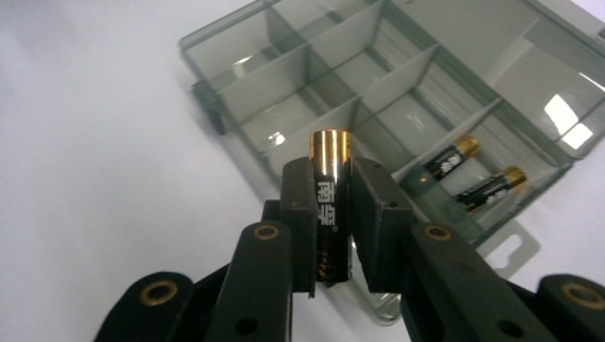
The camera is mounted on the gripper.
Which object lies further away from the lens, the spot at (24, 17) or the spot at (112, 170)? -> spot at (24, 17)
Which object lies further away from the lens, the spot at (147, 76) or the spot at (60, 213)? -> spot at (147, 76)
Which object lies further away from the lens, the spot at (20, 271) or the spot at (423, 268)? -> spot at (20, 271)
What's the distance from my viewpoint to the spot at (294, 123), in centimetres? -> 21.5
Please determine how far apart the spot at (20, 271) and the spot at (423, 268) are. I need it in centimetres. -> 22.8
